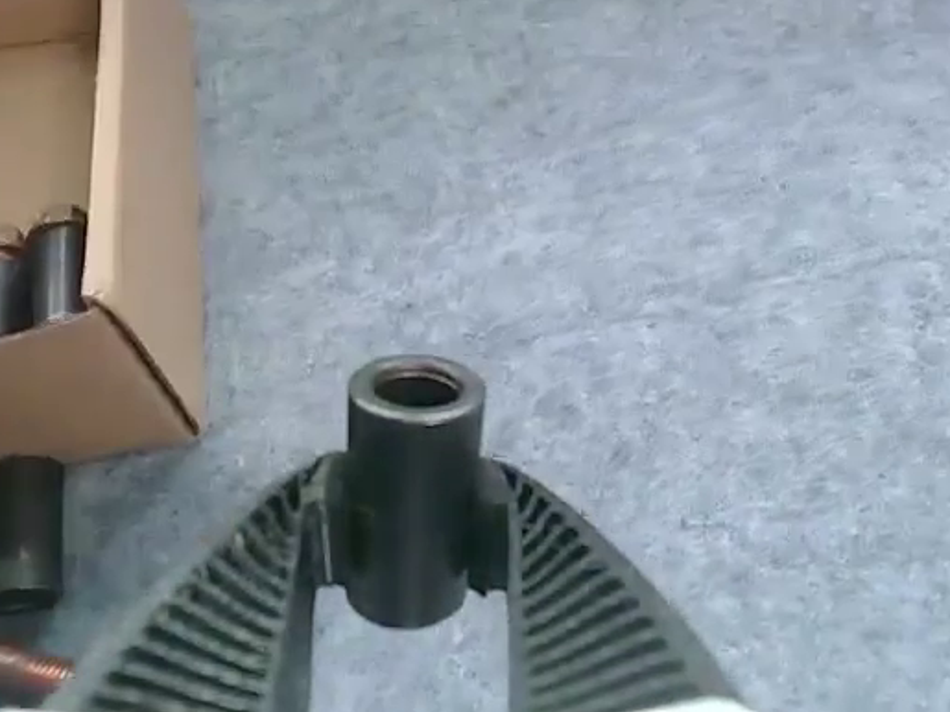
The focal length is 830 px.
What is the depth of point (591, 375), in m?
0.235
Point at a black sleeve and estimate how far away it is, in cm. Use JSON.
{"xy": [415, 438], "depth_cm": 10.7}
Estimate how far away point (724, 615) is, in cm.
19.8
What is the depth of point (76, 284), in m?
0.233
